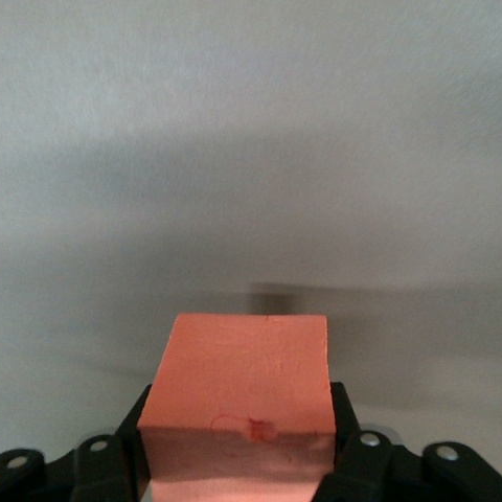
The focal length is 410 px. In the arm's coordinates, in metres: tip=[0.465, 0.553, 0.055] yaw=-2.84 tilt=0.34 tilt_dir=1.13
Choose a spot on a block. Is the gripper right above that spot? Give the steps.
Block: at (237, 382)
Going straight down, the gripper lands at: (245, 399)
Offset right in the image ~ 0.005 m
Offset up in the image ~ 0.025 m
Image right, in the arm's axes = (cos(yaw), sin(yaw)) = (cos(-2.84), sin(-2.84)) = (-0.955, -0.297)
Image up, in the arm's axes = (-sin(yaw), cos(yaw)) = (0.297, -0.955)
Move = offset right * image right + offset up * image up = 0.005 * (-0.955, -0.297) + 0.025 * (0.297, -0.955) = (0.003, -0.025) m
Target = tip + move = (0.465, 0.553) + (0.003, -0.025) = (0.468, 0.528) m
Distance to move = sqrt(0.003**2 + (-0.025)**2) = 0.025 m
Lined up (within 0.02 m)? 0.025 >= 0.02, so no
